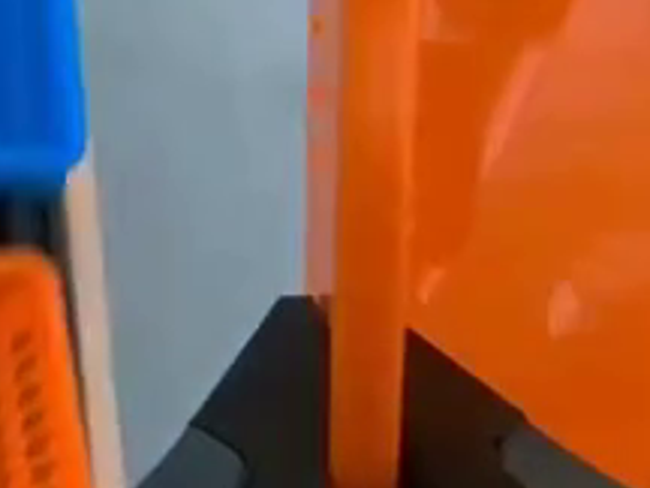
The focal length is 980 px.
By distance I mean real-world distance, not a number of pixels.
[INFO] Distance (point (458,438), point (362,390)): 1.1 cm
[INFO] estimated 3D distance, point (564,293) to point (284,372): 10.0 cm
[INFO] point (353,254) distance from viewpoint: 6.8 cm
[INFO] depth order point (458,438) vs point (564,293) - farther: point (564,293)
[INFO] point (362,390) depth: 6.9 cm
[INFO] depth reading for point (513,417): 8.0 cm
